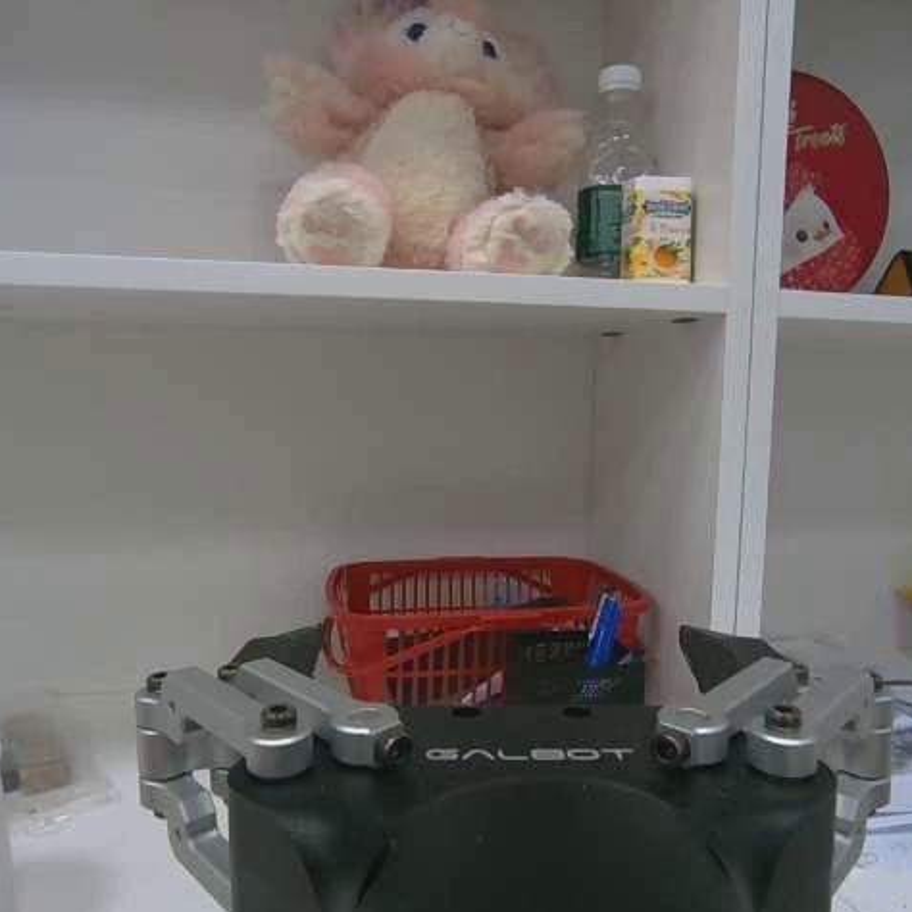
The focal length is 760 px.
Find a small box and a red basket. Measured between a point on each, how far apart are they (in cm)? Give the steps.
Small box: at (657, 216), depth ≈ 52.3 cm
Red basket: at (422, 626), depth ≈ 52.6 cm
Difference across the image ≈ 33.0 cm
Depth difference = 52.6 - 52.3 = 0.3 cm
Straight-line distance = sqrt(difference across the image^2 + depth difference^2) = sqrt(33.0^2 + 0.3^2) = 33.0 cm
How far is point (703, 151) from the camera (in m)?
0.519
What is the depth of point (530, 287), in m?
0.463
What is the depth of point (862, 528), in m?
0.805
